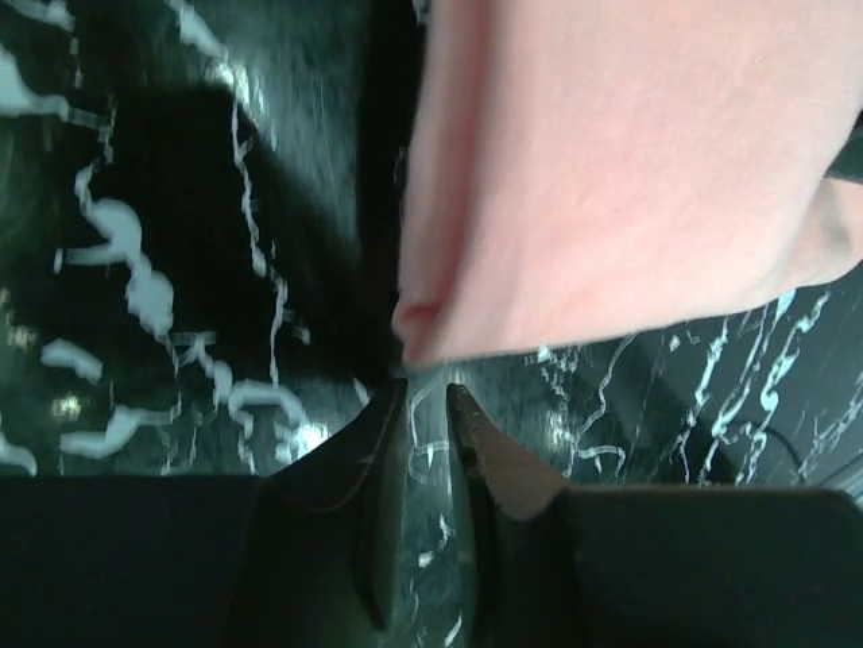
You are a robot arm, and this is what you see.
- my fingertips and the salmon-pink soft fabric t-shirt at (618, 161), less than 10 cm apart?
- yep
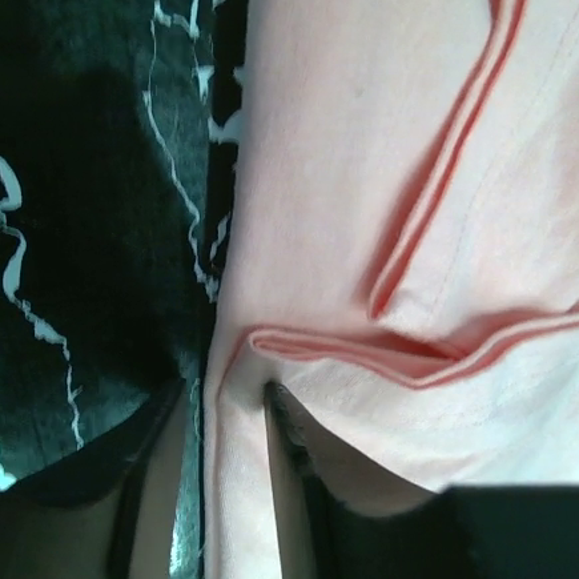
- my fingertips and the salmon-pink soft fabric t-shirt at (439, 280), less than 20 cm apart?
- yep
